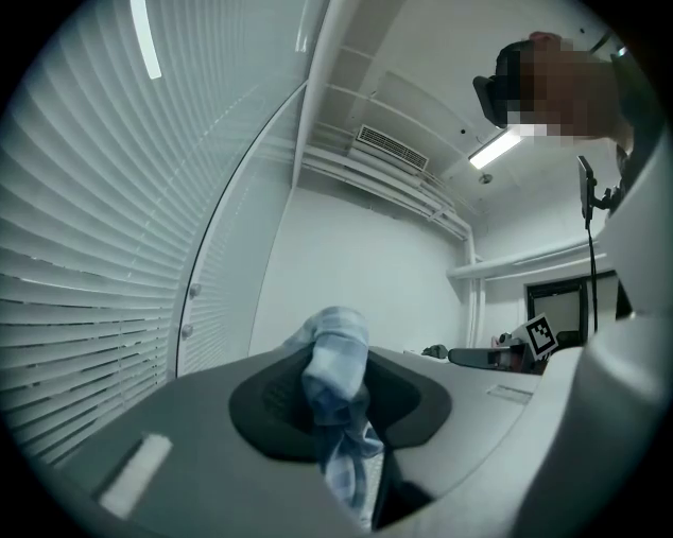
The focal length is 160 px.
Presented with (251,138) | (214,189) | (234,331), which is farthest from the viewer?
(234,331)

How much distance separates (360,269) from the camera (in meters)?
2.04

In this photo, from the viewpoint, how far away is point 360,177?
73.35 inches

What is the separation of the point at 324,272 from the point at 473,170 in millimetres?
2749

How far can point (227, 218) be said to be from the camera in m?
0.48

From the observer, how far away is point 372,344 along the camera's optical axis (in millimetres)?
1901

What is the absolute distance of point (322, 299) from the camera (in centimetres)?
179.3

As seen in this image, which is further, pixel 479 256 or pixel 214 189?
pixel 479 256

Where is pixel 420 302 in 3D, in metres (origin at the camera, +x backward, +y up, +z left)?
(-2.264, -0.522, -1.290)

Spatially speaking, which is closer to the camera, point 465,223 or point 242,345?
point 242,345

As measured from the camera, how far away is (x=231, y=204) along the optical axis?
1.570ft

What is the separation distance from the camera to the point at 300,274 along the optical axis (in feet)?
5.77

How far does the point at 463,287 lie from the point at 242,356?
3.62 meters

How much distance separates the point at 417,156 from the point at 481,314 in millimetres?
2531

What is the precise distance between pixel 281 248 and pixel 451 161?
2699 millimetres

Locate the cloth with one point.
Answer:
(339, 360)

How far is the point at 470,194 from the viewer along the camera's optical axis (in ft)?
7.32

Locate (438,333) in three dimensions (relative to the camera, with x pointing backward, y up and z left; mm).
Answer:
(-2280, -1071, -1684)
